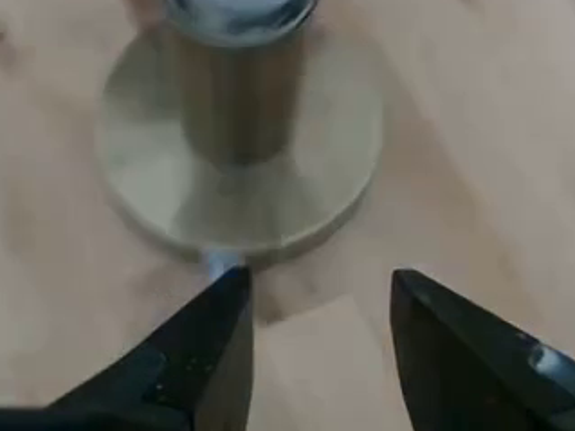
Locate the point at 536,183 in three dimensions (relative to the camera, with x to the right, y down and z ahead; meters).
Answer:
(0.078, -0.010, 0.185)

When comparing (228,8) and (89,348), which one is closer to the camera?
(228,8)

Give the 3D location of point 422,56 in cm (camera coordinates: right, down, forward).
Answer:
(4.8, -5.6, 20.7)

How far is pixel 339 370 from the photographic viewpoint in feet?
0.519

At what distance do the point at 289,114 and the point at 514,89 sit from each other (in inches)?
3.42

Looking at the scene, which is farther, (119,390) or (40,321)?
(40,321)

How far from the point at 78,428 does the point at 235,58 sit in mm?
105

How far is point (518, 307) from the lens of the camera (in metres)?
0.167

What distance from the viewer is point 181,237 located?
0.564ft

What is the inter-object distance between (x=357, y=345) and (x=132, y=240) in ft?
0.234

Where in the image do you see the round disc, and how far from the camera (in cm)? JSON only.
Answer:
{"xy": [231, 208], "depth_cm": 17.6}

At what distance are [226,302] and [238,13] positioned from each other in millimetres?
63

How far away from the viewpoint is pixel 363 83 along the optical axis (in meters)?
0.201

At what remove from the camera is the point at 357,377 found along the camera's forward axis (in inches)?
6.20

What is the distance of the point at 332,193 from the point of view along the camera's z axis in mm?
179

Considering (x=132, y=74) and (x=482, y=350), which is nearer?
(x=482, y=350)

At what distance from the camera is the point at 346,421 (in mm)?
152

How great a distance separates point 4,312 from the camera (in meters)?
0.162
